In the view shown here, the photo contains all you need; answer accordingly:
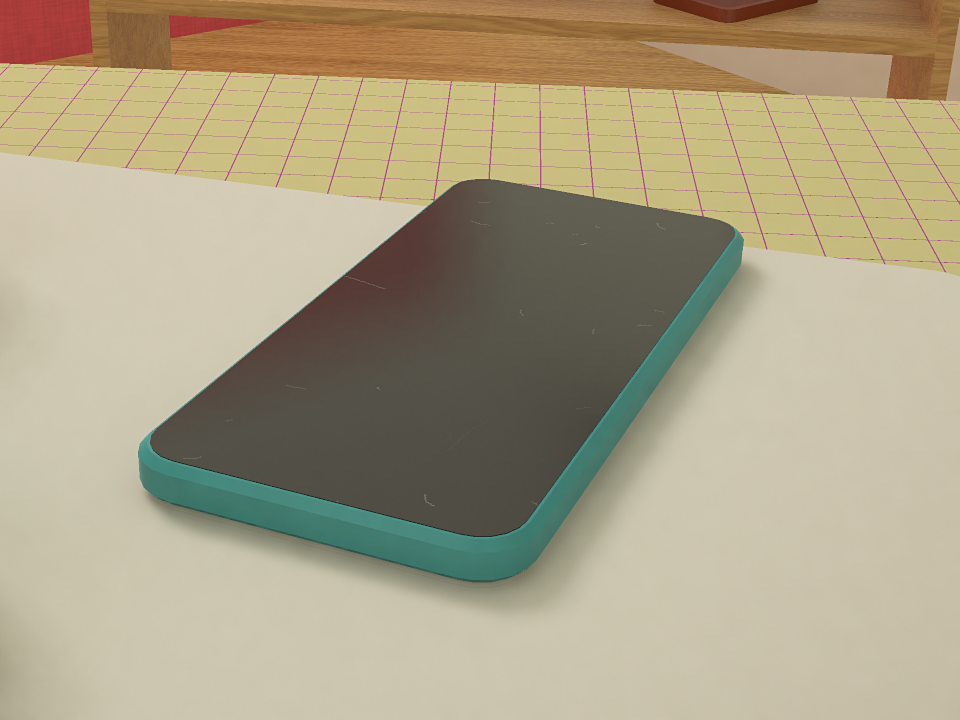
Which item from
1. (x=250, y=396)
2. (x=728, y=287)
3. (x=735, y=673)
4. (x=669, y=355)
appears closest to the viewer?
(x=735, y=673)

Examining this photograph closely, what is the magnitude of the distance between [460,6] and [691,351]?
132.7 centimetres

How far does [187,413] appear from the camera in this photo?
0.282 metres

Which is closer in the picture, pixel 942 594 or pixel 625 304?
pixel 942 594

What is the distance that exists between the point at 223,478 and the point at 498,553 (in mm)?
47

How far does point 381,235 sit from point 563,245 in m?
0.046

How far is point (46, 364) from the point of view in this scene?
0.314 metres

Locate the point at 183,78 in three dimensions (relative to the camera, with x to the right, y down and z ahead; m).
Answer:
(-0.085, -0.081, 0.475)

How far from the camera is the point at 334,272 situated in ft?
1.170

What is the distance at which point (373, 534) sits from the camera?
256mm

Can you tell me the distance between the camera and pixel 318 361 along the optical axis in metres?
0.301

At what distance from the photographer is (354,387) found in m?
0.293

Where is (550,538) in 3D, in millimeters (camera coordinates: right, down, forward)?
(11, 28, 263)

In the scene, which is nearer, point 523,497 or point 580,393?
point 523,497

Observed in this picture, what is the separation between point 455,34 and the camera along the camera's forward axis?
3.471 metres

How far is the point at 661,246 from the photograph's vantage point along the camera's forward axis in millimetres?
354

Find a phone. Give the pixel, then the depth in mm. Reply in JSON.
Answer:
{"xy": [452, 380], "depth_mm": 296}

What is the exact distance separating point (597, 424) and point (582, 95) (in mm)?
208
